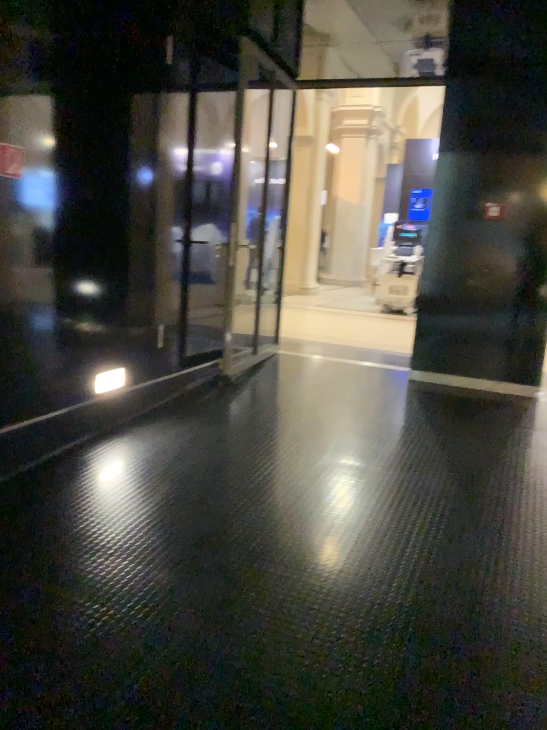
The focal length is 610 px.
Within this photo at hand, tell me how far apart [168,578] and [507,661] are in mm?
1246

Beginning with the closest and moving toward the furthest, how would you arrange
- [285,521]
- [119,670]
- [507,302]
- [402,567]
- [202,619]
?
1. [119,670]
2. [202,619]
3. [402,567]
4. [285,521]
5. [507,302]

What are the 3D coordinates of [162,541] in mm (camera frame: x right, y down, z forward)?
(-475, 797, 2627)

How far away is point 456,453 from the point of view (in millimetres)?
3719

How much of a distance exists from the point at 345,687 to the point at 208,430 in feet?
7.32

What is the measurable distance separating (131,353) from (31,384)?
3.28 feet

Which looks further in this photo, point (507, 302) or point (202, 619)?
point (507, 302)

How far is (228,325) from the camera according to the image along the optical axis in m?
4.91

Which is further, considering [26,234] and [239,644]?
[26,234]

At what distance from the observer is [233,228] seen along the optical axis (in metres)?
4.70

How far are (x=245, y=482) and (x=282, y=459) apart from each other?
14.9 inches

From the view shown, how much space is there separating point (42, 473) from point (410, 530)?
6.25 feet

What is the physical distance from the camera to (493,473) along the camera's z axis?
3.43 metres

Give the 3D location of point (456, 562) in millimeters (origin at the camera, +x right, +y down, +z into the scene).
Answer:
(774, 863, 2566)

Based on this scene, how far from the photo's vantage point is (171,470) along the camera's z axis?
332 cm

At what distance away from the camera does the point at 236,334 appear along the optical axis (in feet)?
16.3

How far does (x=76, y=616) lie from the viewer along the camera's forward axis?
2.13 m

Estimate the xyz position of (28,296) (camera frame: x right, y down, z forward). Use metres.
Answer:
(-1.24, -0.31, 3.10)

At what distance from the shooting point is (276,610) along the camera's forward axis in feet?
7.27

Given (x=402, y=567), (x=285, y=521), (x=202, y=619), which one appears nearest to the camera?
(x=202, y=619)

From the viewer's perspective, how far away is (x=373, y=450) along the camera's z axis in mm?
3723

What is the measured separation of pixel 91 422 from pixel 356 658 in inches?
88.6
